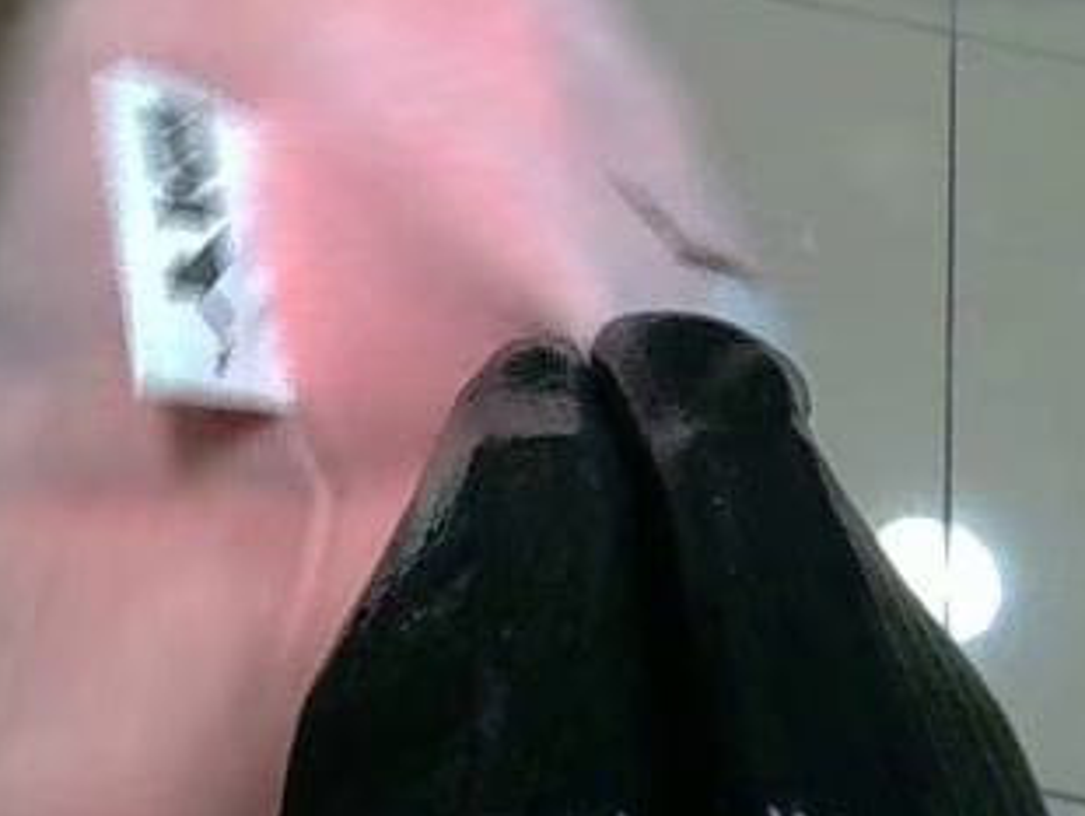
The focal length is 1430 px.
Query: Give your best guess for how wide the small white label @ 183,232 is. Give it in centimetres. Return JSON.
Result: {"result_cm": 1.4}
